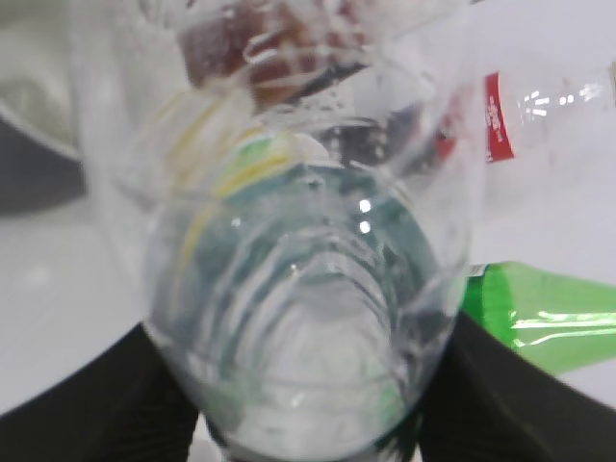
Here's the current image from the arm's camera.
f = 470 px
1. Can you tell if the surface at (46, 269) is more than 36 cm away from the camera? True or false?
False
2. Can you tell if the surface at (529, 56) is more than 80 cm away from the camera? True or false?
False
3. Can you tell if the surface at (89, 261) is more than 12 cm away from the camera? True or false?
True
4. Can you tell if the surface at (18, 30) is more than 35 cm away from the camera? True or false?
False
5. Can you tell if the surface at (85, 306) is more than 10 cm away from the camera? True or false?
True
